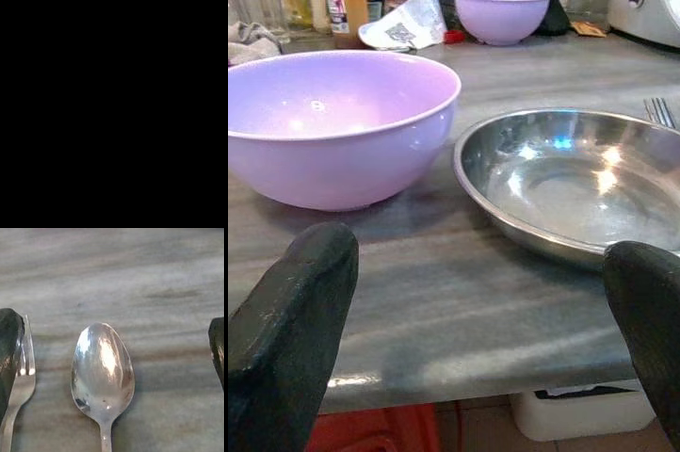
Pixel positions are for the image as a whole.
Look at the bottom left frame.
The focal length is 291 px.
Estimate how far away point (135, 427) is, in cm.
15.8
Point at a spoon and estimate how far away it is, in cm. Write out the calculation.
Location: (103, 373)
Edge pixels: (76, 405), (128, 405)
Size in the image = 128 − 76 = 52 px
True size ≈ 3.0 cm
Depth = focal length × true size ÷ size in the image = 291 × 3.0 ÷ 52 = 16.8 cm
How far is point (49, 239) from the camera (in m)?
0.41
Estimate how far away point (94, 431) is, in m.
0.16
